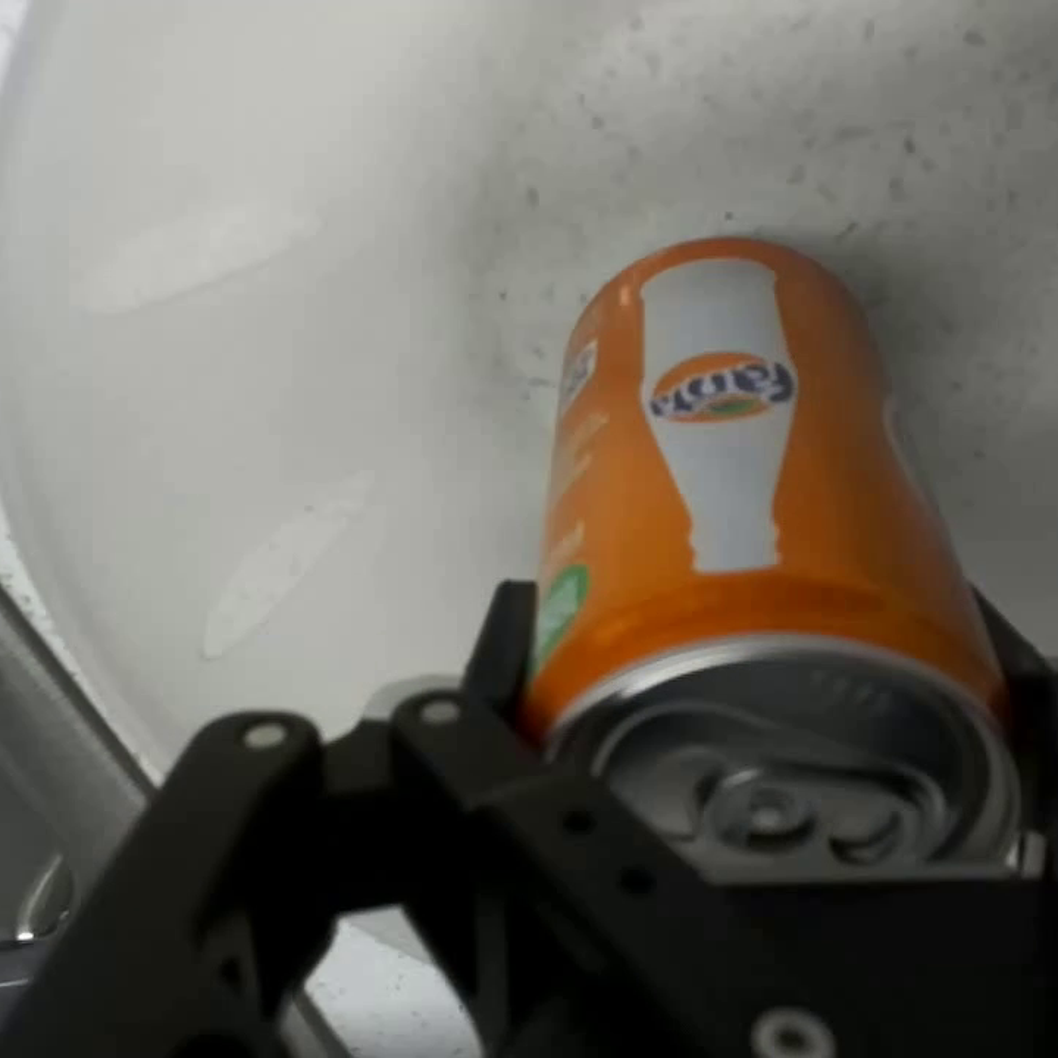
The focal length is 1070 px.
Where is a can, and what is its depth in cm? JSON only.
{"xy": [767, 681], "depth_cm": 11.9}
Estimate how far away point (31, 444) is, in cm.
13.4
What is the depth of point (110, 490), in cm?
14.9
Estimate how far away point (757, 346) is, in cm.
15.6
